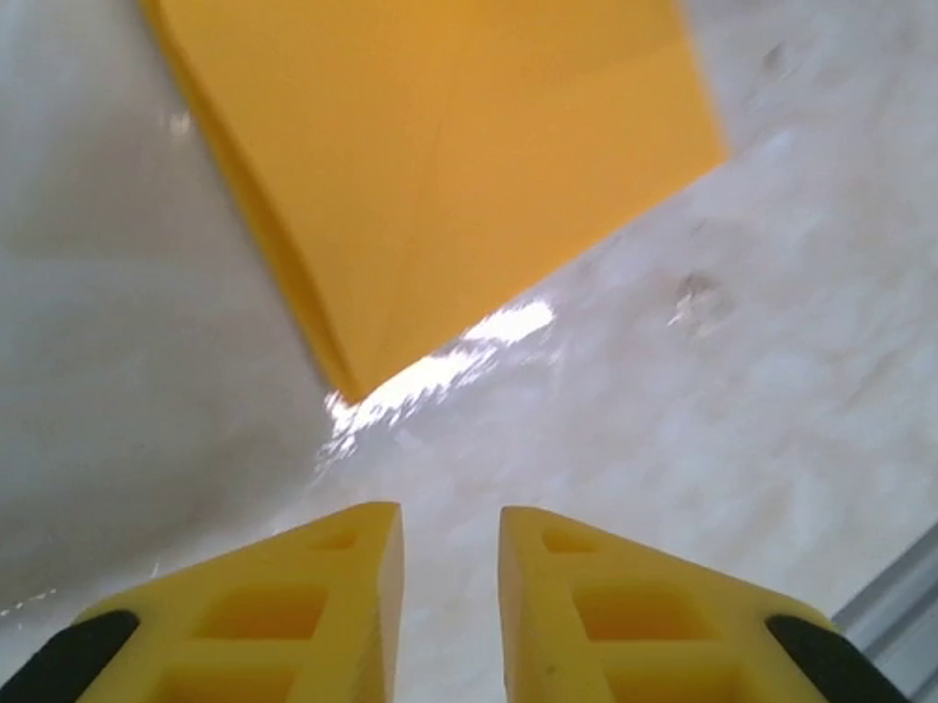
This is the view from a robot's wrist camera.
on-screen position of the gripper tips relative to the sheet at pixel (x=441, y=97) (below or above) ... below
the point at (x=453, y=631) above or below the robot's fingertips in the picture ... below
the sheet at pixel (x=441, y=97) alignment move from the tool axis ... 2 mm left; 44 mm up
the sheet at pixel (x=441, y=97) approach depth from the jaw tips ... 56 mm
